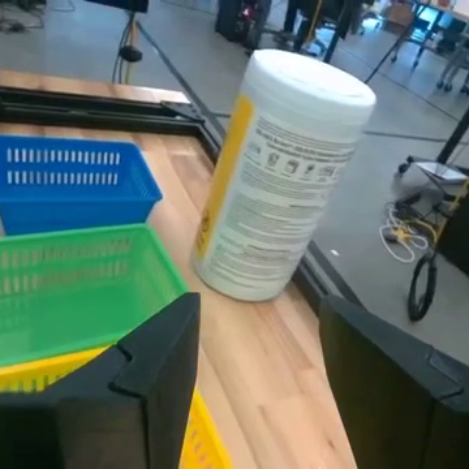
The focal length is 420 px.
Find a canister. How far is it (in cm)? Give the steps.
Position in the image: (283, 176)
Opposite edges: (219, 156), (327, 199)
Span in the image = √((327 − 219)² + (199 − 156)²) = 116 px
Physical span ≈ 10.0 cm
Distance = focal length × physical span ÷ span in the image = 420 × 10.0 ÷ 116 = 36.2 cm
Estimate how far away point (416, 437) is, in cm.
6.3
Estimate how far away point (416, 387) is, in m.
0.062
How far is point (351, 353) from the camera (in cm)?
8.5
